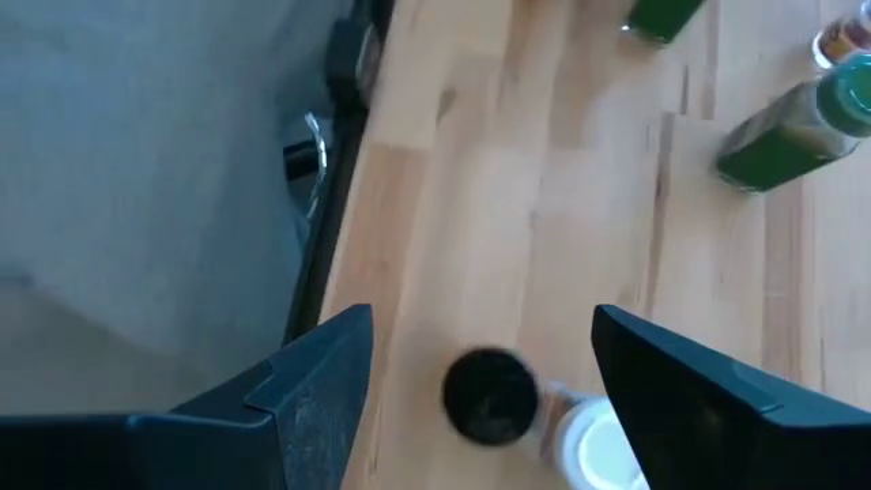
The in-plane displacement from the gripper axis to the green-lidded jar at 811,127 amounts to 20.6 cm to the right and 3.1 cm up.
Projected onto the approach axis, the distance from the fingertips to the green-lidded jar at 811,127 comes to 17.0 cm.
